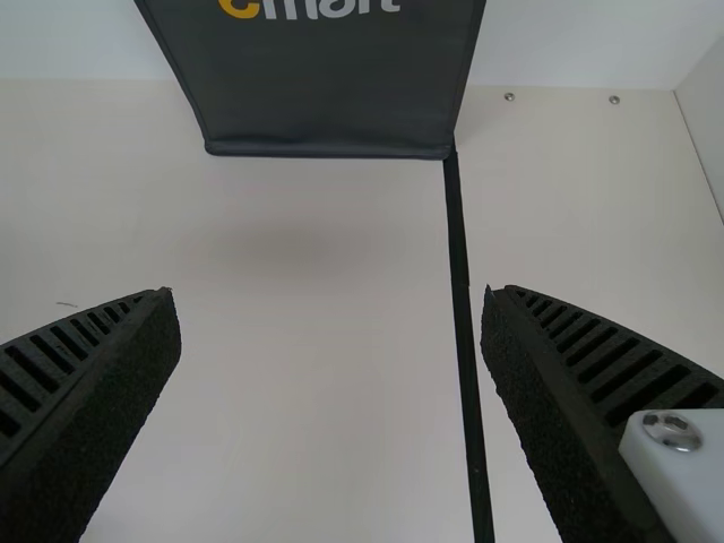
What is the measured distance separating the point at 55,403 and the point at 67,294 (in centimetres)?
46.4

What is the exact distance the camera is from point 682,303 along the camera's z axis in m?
0.46

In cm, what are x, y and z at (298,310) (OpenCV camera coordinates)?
(-6.6, 4.0, 45.4)

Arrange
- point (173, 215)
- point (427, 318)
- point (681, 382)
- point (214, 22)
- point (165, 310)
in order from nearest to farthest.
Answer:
point (681, 382) → point (165, 310) → point (214, 22) → point (427, 318) → point (173, 215)

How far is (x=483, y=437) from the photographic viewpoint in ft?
1.33

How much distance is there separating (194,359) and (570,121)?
1.739 ft

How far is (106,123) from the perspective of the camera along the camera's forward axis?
554mm

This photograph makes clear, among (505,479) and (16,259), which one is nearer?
(505,479)

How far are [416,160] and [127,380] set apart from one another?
1.602 feet

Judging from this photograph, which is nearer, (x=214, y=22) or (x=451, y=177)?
(x=214, y=22)

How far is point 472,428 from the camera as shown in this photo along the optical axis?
0.41 m

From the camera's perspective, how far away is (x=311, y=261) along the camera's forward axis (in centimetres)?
47.7

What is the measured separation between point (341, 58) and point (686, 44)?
0.43 m

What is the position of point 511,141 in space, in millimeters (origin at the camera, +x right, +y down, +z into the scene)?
(185, -160, 550)

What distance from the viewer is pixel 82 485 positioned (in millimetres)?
72

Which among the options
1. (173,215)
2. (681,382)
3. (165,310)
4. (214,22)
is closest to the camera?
(681,382)

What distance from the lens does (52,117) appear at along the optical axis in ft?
1.83

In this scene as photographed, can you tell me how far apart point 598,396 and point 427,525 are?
0.36 m

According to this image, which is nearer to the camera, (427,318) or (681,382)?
(681,382)

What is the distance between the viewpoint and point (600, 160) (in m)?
0.54

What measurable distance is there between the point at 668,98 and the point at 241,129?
0.55 metres

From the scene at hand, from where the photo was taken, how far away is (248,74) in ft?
1.40

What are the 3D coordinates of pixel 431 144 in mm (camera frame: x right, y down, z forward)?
(82, -151, 528)
